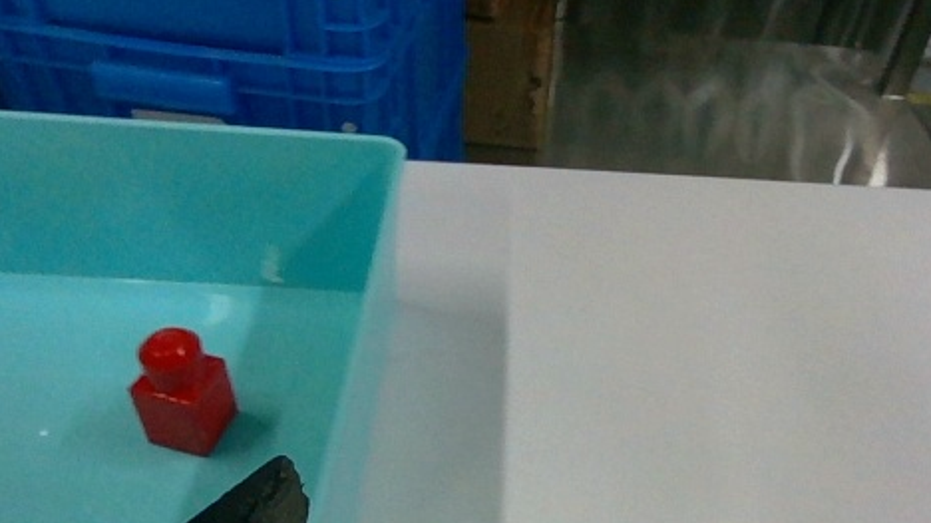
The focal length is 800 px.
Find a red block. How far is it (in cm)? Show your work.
Position in the image: (186, 402)
Opposite edges: (140, 380), (235, 402)
Size in the image = sqrt((235 - 140)^2 + (402 - 380)^2) = 98 px
True size: about 4.2 cm
Distance = focal length * true size / size in the image = 800 * 4.2 / 98 = 34.3 cm
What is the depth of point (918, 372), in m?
0.48
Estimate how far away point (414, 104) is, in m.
0.72
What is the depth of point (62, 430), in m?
0.38
